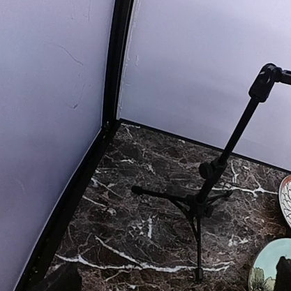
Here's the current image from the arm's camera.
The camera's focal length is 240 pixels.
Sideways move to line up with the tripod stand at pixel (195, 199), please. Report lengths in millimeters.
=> It comes to 32 mm right.
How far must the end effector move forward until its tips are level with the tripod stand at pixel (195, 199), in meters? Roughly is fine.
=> Around 0.25 m to go.
